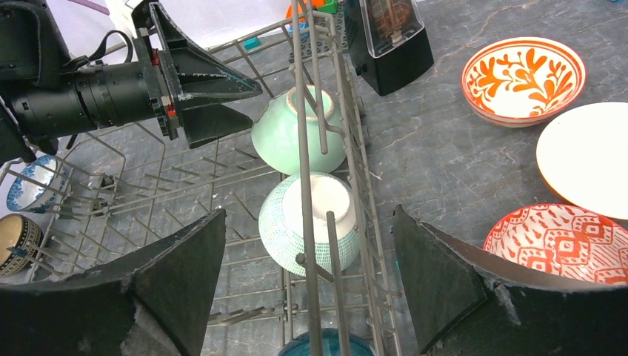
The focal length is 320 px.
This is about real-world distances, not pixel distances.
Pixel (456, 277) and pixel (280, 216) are 22.3 cm apart.
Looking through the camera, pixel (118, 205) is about 53.9 cm away.
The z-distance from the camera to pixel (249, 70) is 60.5 cm.
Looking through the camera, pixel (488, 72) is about 38.7 cm away.
